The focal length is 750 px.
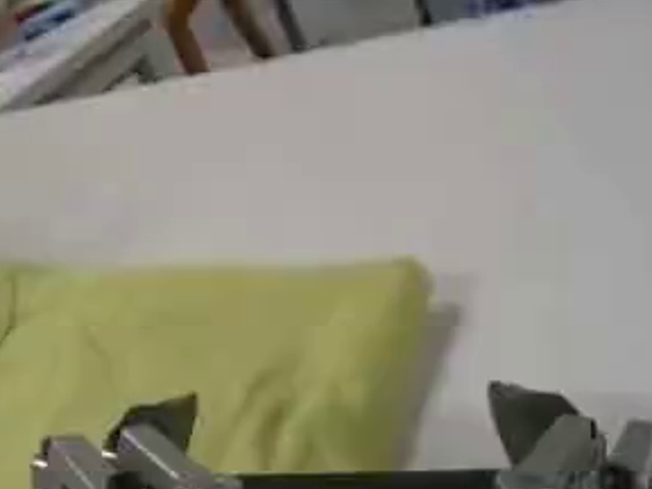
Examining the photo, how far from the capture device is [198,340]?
34.3 cm

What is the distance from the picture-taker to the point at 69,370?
14.42 inches

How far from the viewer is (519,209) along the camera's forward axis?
13.81 inches

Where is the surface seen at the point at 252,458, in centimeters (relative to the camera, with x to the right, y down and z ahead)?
(-2.6, 7.6, 26.7)

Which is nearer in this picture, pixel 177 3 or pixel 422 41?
pixel 422 41

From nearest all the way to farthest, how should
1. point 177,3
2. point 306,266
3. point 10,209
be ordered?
point 306,266 → point 10,209 → point 177,3

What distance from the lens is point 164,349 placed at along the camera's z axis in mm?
349

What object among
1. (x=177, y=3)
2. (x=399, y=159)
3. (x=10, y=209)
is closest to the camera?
(x=399, y=159)

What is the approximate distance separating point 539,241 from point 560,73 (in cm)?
16.3

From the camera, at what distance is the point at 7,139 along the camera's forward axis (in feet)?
2.44

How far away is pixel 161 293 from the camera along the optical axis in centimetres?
38.6

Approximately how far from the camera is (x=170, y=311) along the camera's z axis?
371mm

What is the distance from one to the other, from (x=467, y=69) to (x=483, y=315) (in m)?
0.25

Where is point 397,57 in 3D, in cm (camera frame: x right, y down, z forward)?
(5.3, -13.8, 55.6)

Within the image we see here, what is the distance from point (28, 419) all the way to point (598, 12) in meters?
0.43

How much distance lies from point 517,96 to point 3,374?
0.33m

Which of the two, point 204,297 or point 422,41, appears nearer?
point 204,297

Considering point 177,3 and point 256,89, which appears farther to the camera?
point 177,3

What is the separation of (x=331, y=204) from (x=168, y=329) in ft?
0.37

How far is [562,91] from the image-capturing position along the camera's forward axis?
1.401 ft

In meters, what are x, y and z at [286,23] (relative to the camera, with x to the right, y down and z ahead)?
(-0.111, -0.618, 2.108)

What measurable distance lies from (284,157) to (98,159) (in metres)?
0.20

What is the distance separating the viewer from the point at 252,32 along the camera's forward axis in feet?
5.44
